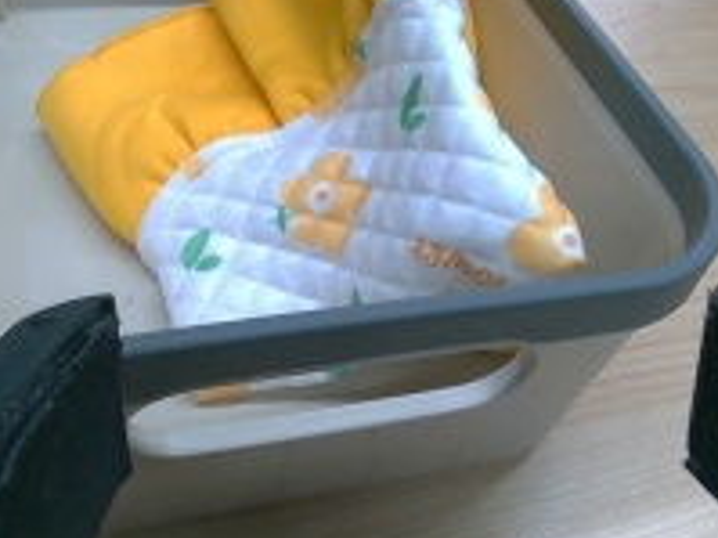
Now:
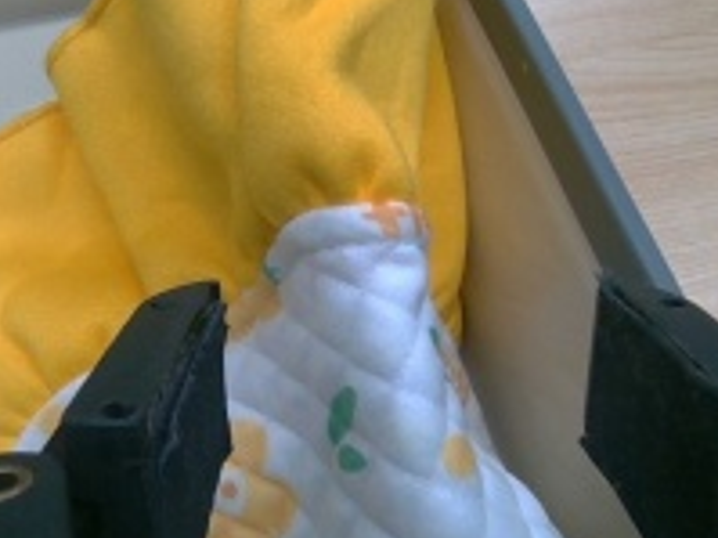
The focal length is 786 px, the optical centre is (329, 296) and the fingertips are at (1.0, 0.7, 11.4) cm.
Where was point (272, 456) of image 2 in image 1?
[354, 168]
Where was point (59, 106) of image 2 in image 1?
[206, 5]
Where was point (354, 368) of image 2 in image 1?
[422, 63]
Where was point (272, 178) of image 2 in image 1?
out of view
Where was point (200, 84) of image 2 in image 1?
out of view
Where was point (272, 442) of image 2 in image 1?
[355, 160]
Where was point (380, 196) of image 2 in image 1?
out of view
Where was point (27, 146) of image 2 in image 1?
[181, 27]
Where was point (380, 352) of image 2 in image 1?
[438, 48]
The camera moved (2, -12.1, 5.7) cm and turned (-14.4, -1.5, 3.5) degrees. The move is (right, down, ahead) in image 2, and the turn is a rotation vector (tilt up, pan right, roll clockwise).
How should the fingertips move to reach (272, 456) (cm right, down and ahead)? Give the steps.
Same point in image 1: (354, 168)
Lens distortion: small
Without the rotation = (354, 168) rotated by (14.4, 1.5, -3.5) degrees = (363, -50)
Parallax in y = -50 − 456 = -506 px
Pixels from centre = -50 − 296 = -346 px
Depth = (focal length × move down − pixels from centre × move ahead) / parallax = (786 × (-12.1) − (-346) × 5.7) / (-506) = (-9510.6 − (-1972.2)) / (-506) = -7538.4 / (-506) = 14.9 cm
Right of the camera = (x − centre x) × depth / focal length = (272 − 329) × 14.9 / 786 = -1.1 cm
Down from the camera = (y − centre y) × depth / focal length = (456 − 296) × 14.9 / 786 = 3.0 cm
From the fingertips = (right, down, depth) − fingertips = (-1.1, 3.0, 14.9) − (1.0, 0.7, 11.4) = (-2.1, 2.3, 3.5) cm
Between the fingers? no
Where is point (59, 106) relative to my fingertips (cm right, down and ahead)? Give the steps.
Same point in image 1: (206, 5)
Lens distortion: small
Without the rotation = (206, 5) rotated by (14.4, 1.5, -3.5) degrees = (185, -237)
Parallax in y = -237 − 106 = -343 px
Pixels from centre = -237 − 296 = -533 px
Depth = (focal length × move down − pixels from centre × move ahead) / parallax = (786 × (-12.1) − (-533) × 5.7) / (-343) = (-9510.6 − (-3038.1)) / (-343) = -6472.5 / (-343) = 18.9 cm
Right of the camera = (x − centre x) × depth / focal length = (59 − 329) × 18.9 / 786 = -6.5 cm
Down from the camera = (y − centre y) × depth / focal length = (106 − 296) × 18.9 / 786 = -4.6 cm
From the fingertips = (right, down, depth) − fingertips = (-6.5, -4.6, 18.9) − (1.0, 0.7, 11.4) = (-7.5, -5.3, 7.5) cm
Between the fingers? no
